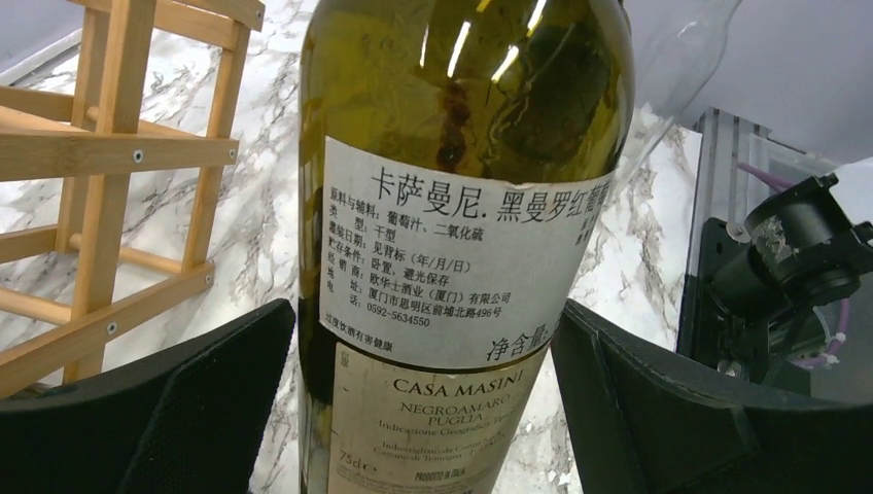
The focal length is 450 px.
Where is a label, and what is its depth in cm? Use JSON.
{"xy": [453, 249], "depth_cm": 8.3}
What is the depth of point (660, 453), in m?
0.077
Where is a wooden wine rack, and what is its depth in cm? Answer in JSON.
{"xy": [89, 151], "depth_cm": 21.1}
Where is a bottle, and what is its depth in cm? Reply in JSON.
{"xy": [467, 93], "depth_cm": 7.3}
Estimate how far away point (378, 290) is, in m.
0.089
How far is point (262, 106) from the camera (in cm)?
49.3
